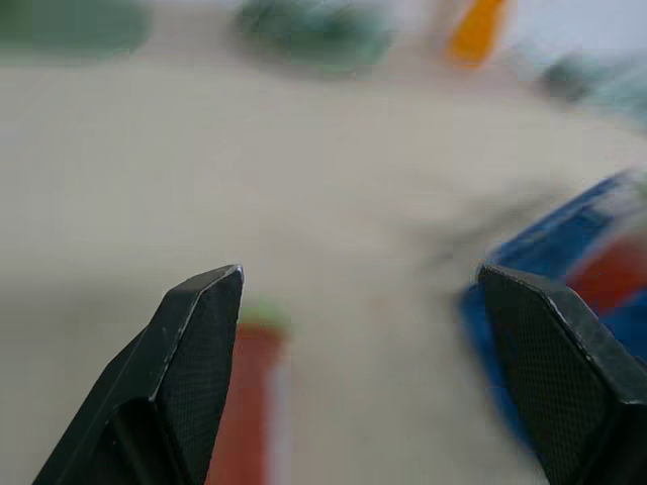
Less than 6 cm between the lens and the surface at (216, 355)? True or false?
False.
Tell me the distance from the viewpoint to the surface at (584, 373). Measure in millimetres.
~62 mm.
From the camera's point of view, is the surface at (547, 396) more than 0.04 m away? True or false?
True.
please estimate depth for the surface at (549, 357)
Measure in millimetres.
~71 mm.
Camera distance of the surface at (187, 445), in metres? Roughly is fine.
~0.07 m.
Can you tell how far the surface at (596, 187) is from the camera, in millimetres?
~296 mm.
